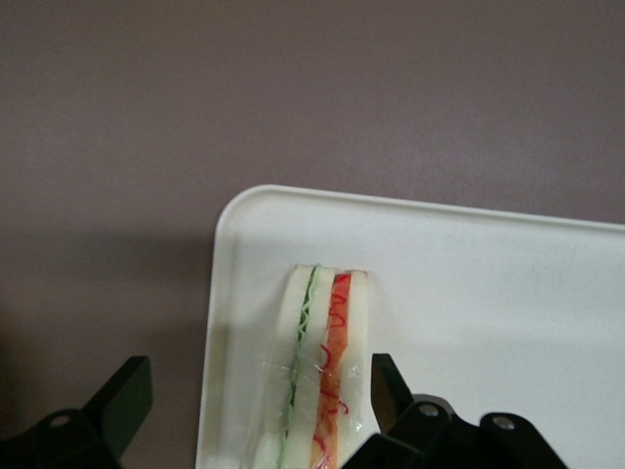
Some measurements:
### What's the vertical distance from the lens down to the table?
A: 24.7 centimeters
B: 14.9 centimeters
A: 24.7 centimeters

